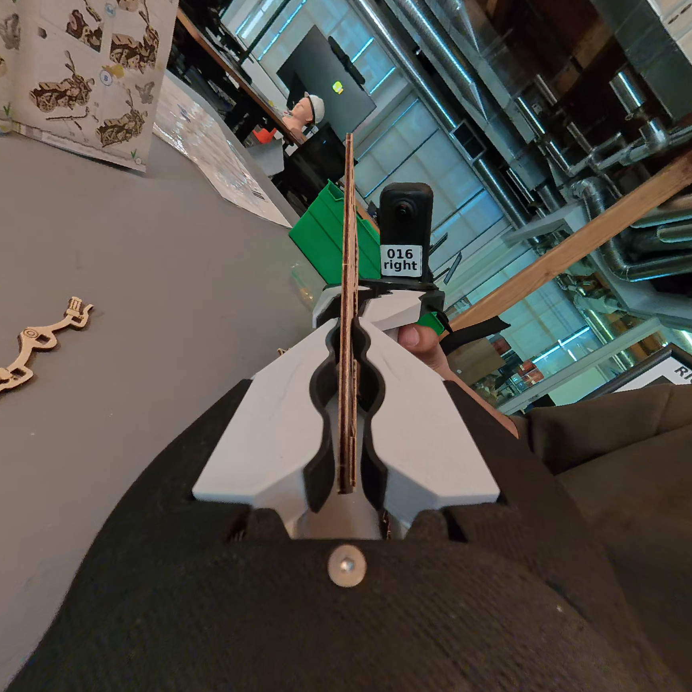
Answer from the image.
I'm trying to tell which is farther from the camera, the surface at (507, 140) or the surface at (368, 369). Answer in a sentence. Of the surface at (507, 140) and the surface at (368, 369), the camera is farther from the surface at (507, 140).
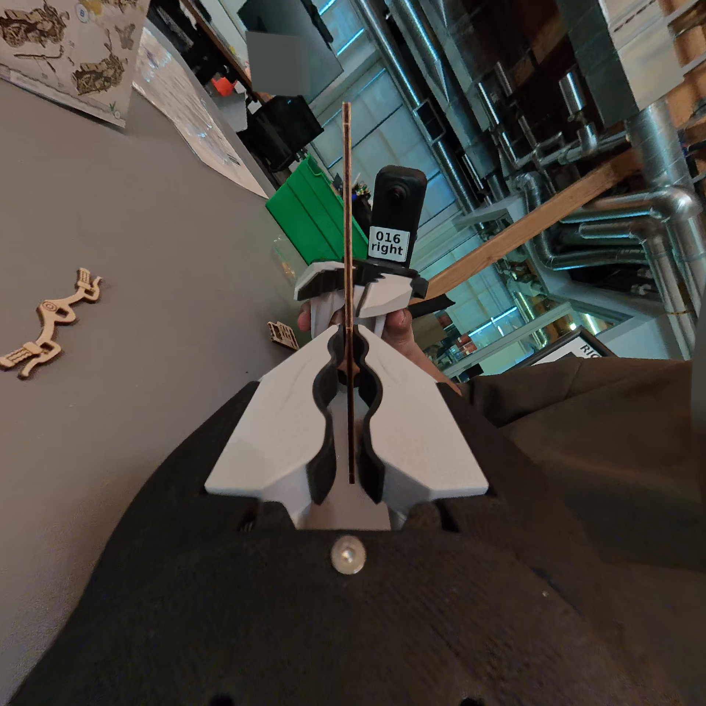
I'm trying to tell which is farther from the camera, the surface at (312, 426) or the surface at (550, 94). Answer in a sentence. Of the surface at (312, 426) and the surface at (550, 94), the camera is farther from the surface at (550, 94).
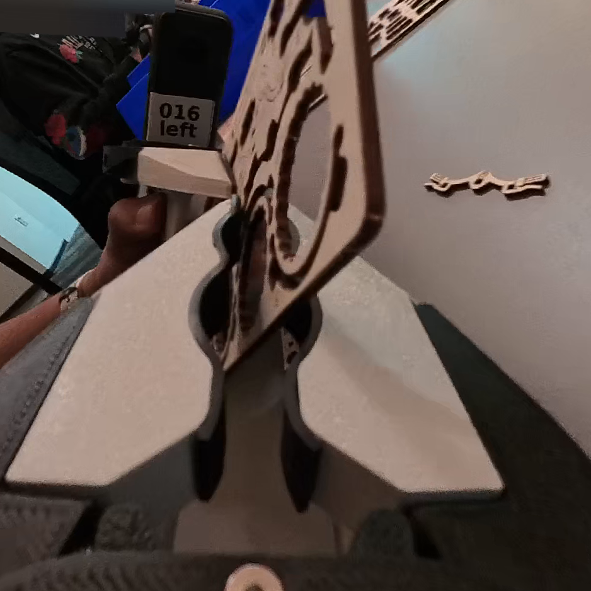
I'm trying to tell which is farther from the camera, the surface at (580, 186) or the surface at (255, 62). Answer in a sentence. Of the surface at (580, 186) and the surface at (255, 62), the camera is farther from the surface at (580, 186).
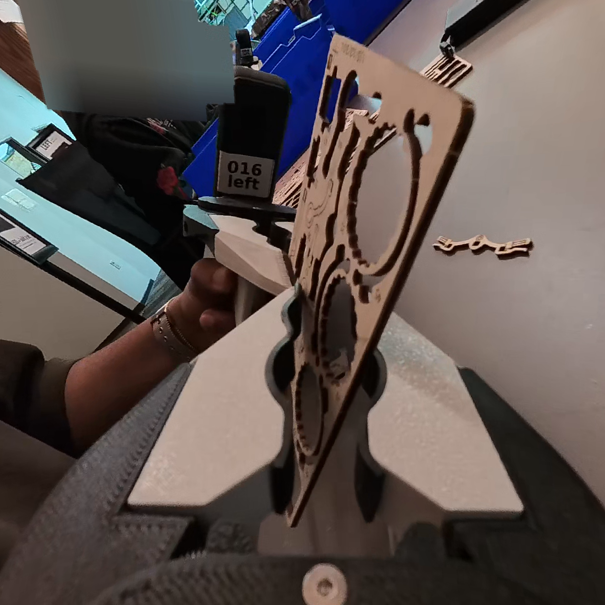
I'm trying to tell which is farther from the camera, the surface at (322, 385) or the surface at (414, 446). Answer in a sentence. Of the surface at (322, 385) and the surface at (414, 446), the camera is farther from the surface at (322, 385).
